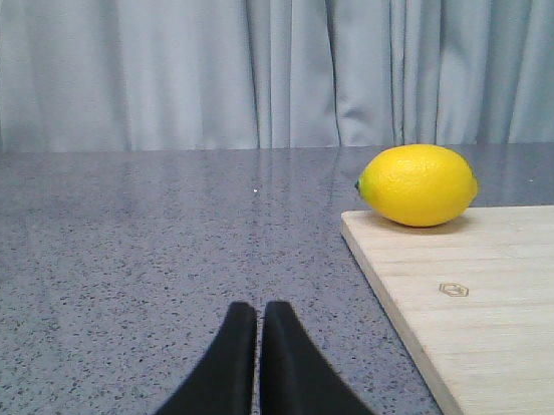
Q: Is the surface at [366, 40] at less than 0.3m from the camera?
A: no
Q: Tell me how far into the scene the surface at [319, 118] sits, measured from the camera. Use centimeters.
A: 72.5cm
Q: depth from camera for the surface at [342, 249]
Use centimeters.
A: 40.3cm
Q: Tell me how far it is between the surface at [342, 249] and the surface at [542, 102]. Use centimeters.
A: 51.8cm
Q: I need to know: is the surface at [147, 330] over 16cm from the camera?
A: yes
